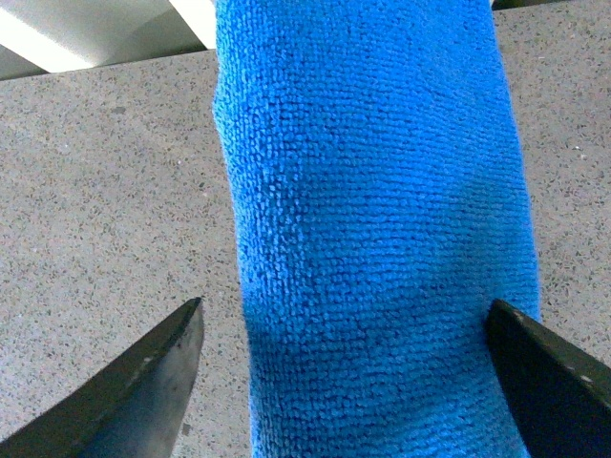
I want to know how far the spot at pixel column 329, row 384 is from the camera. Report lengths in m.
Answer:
0.078
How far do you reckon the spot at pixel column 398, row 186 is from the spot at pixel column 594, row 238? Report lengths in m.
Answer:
0.193
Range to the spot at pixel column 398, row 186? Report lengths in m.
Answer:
0.093
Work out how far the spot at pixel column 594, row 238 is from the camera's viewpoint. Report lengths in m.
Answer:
0.220
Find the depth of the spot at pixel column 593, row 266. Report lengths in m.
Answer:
0.218
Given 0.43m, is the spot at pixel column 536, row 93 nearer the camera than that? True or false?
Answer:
True
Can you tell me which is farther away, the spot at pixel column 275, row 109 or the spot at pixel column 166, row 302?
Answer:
spot at pixel column 166, row 302
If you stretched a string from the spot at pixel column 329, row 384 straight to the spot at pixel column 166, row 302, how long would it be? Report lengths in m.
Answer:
0.224
